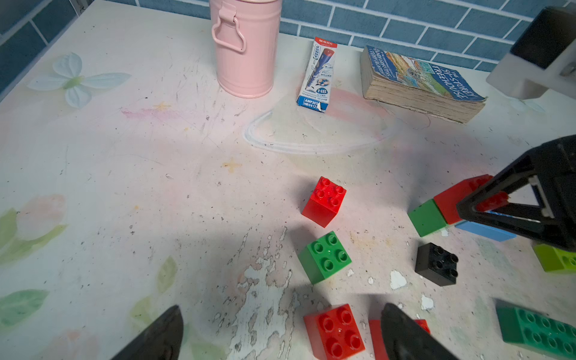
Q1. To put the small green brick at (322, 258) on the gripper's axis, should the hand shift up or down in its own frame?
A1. Down

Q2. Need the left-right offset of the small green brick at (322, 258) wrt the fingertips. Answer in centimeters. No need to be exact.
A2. Right by 4cm

